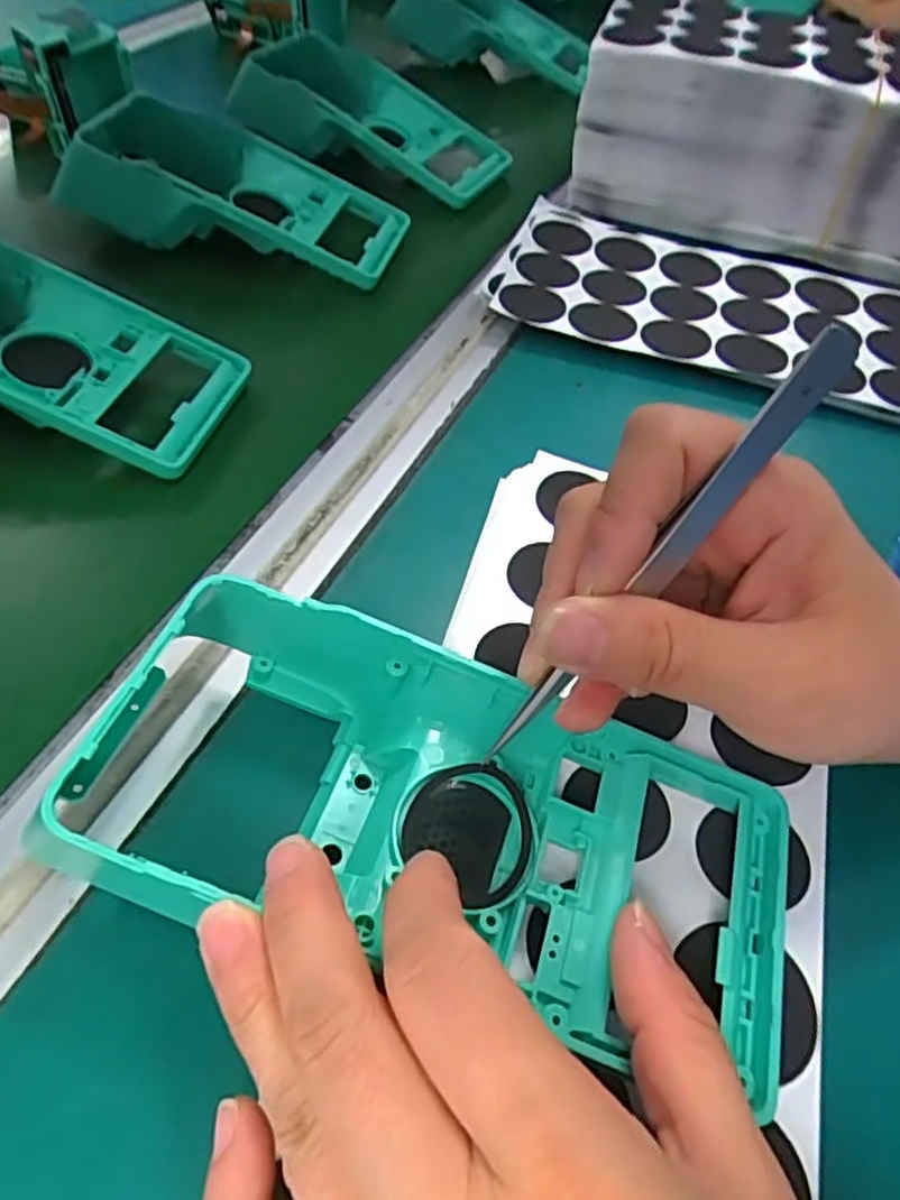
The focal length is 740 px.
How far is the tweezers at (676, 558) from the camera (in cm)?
16.4
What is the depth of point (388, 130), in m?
0.465
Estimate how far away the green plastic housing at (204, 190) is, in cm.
41.9
